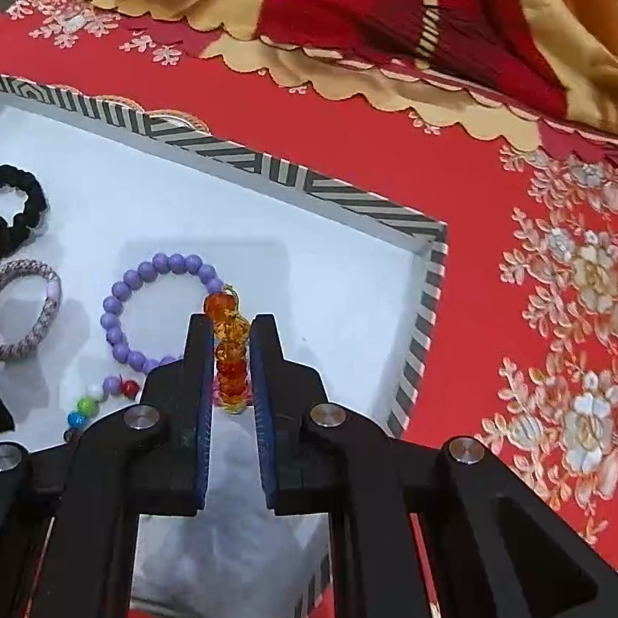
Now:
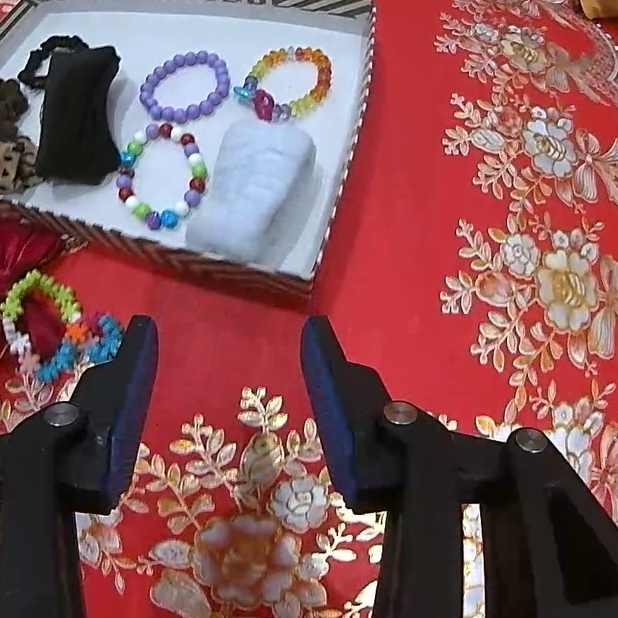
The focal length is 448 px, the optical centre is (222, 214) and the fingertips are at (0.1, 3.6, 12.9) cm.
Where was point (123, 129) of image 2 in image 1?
[68, 377]
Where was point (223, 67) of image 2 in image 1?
[221, 291]
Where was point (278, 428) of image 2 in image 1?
out of view
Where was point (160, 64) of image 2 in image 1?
[133, 268]
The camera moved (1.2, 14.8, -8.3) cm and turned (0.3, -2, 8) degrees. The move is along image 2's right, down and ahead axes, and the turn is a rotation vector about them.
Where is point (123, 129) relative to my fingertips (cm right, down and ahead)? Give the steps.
Same point in image 1: (68, 377)
Lens distortion: large, but it mostly cancels out here
Corrected for the turn = (68, 377) rotated by (-0.3, 2, -8) degrees = (109, 397)
Parallax in y = 397 - 129 = 268 px
Pixels from centre = 397 - 214 = 183 px
Depth = (focal length * move down - pixels from centre * move ahead) / parallax = (448 * 14.8 - 183 * (-8.3)) / 268 = (6630.4 - (-1518.9)) / 268 = 8149.3 / 268 = 30.4 cm
Right of the camera ≈ -6.9 cm
Down from the camera ≈ -6.0 cm
From the fingertips = (right, down, depth) - fingertips = (-6.9, -6.0, 30.4) - (0.1, 3.6, 12.9) = (-7.0, -9.6, 17.5) cm
Between the fingers? no
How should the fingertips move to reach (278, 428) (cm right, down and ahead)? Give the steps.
Same point in image 1: out of view, so can't triangulate
Estimated depth ≈ 19.8 cm
Right of the camera ≈ 2.7 cm
Down from the camera ≈ 10.3 cm
From the fingertips = (right, down, depth) - fingertips = (2.7, 10.3, 19.8) - (0.1, 3.6, 12.9) = (2.6, 6.7, 6.9) cm
Between the fingers? no
